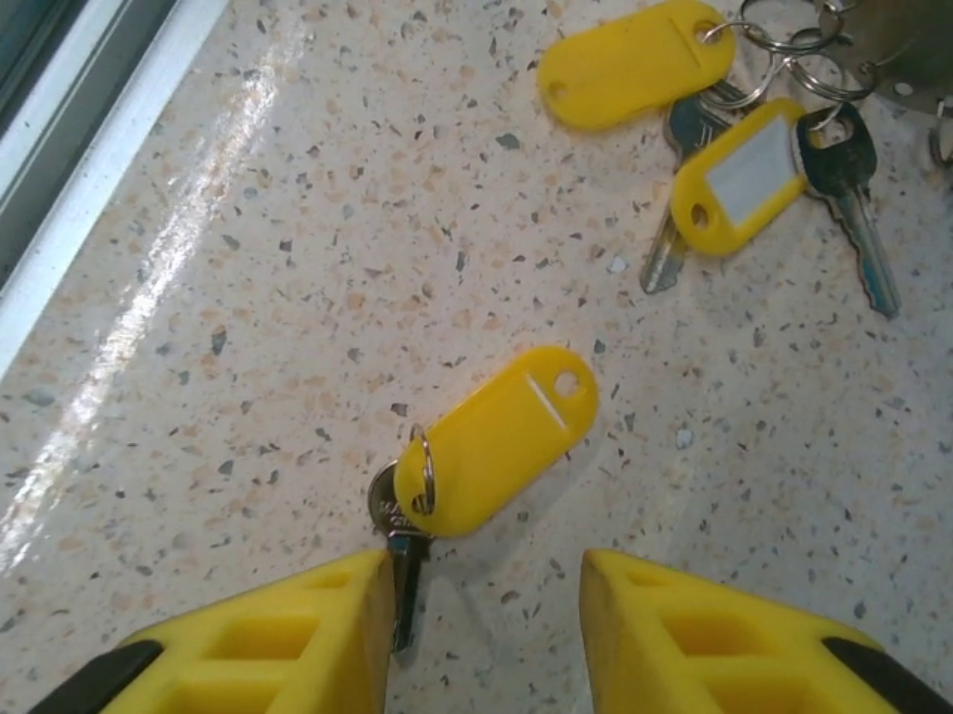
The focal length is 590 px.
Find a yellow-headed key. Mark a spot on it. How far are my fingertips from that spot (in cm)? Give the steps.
Where the fingertips would meet: at (487, 579), depth: about 9.3 cm
Yellow-headed key: at (742, 179), depth: about 13.1 cm
Forward = object depth - fingertip depth = 13.1 - 9.3 = 3.8 cm
Right of the fingertips: about 5.8 cm
Down from the fingertips: about -7.6 cm
Straight-line distance = sqrt(forward^2 + right^2 + down^2) = sqrt(3.8^2 + 5.8^2 + (-7.6)^2) = 10.3 cm
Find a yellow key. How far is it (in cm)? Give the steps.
Position in the image: (508, 432)
Edge pixels: (405, 515), (589, 370)
Size in the image = sqrt((589 - 405)^2 + (515 - 370)^2) = 234 px
Physical size: about 4.9 cm
Distance from the camera = focal length * physical size / size in the image = 590 * 4.9 / 234 = 12.4 cm
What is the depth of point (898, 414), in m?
0.14
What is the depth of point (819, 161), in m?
0.14
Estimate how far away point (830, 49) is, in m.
0.14
